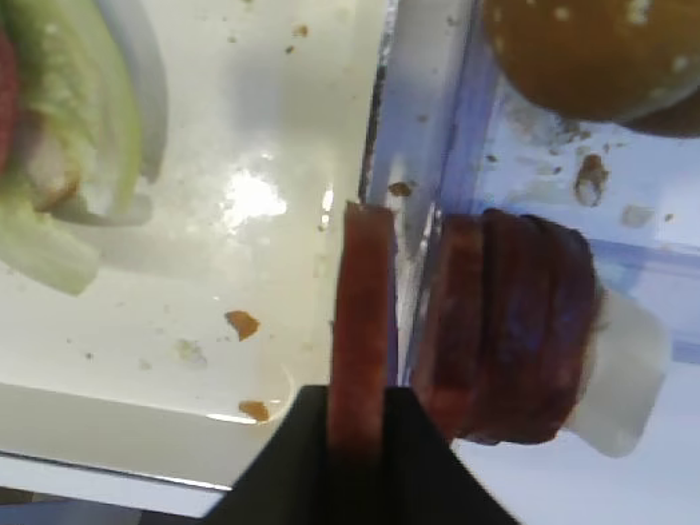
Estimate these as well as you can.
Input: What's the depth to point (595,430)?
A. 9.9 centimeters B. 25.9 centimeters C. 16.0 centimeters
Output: C
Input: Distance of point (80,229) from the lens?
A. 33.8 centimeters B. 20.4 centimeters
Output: B
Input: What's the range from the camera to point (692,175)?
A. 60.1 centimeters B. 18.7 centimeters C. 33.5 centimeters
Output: B
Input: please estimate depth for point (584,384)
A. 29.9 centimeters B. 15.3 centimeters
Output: B
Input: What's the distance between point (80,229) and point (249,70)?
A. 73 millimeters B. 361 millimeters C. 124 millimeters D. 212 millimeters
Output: A
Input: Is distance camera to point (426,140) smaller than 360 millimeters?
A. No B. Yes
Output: B
